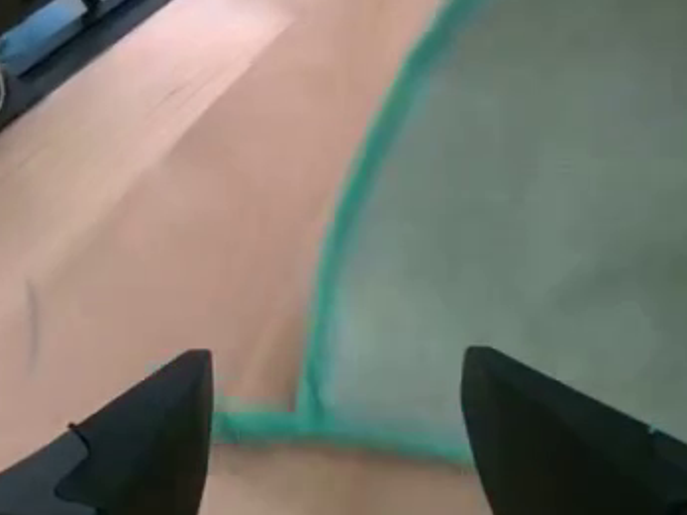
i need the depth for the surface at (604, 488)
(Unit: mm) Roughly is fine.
70 millimetres.

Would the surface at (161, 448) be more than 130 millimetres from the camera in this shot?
No.

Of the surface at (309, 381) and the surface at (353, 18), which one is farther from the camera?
The surface at (353, 18).

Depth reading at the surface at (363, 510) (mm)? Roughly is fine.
135 millimetres.

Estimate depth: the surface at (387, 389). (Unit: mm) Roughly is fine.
154 millimetres.

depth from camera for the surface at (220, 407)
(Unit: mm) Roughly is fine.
142 millimetres.

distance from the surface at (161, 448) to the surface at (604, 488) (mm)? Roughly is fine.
49 millimetres.

